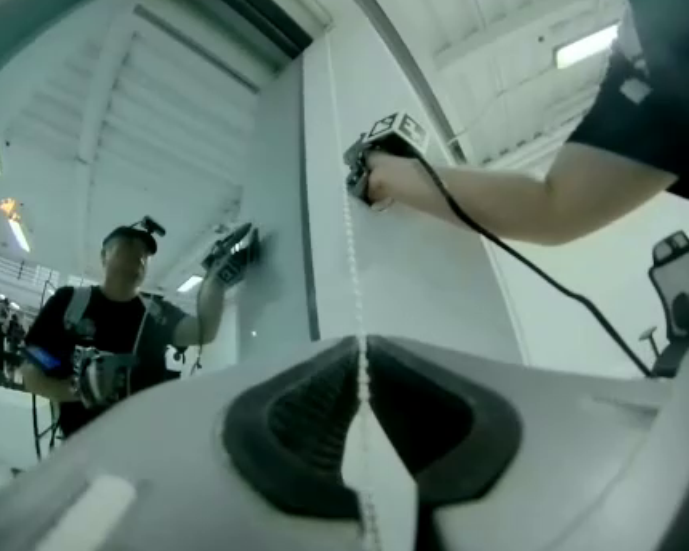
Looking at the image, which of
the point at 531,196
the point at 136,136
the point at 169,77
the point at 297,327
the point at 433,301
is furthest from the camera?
the point at 136,136

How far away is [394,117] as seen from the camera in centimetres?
32.1

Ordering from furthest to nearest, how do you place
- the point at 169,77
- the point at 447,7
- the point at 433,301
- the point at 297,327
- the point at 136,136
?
the point at 136,136
the point at 169,77
the point at 447,7
the point at 297,327
the point at 433,301

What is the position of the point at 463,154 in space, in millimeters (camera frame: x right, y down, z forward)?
(1150, -1115, 1941)

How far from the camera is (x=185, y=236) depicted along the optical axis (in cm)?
285.3

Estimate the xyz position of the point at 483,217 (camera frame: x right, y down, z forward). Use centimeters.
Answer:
(16.5, -6.4, 25.5)

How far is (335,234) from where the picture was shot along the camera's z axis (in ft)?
1.657

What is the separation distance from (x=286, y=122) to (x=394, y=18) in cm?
91.7

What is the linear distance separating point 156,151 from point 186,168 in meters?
0.333

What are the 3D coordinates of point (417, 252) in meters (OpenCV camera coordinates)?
(0.119, -0.036, 0.384)

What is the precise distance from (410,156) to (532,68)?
217.8 centimetres

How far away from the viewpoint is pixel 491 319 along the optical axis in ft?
0.998

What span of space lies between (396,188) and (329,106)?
48.9 cm

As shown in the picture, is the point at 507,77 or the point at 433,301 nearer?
the point at 433,301

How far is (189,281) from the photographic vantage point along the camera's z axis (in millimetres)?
3620

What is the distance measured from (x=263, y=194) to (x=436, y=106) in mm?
1500

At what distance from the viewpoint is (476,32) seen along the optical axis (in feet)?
3.089

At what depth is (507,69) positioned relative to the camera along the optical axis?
120.3 centimetres

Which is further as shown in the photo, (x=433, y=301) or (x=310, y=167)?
(x=310, y=167)

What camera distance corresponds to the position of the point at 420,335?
36.3 cm

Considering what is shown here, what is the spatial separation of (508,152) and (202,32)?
2.792m

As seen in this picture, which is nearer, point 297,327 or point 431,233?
point 431,233

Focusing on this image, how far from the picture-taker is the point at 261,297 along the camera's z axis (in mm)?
632
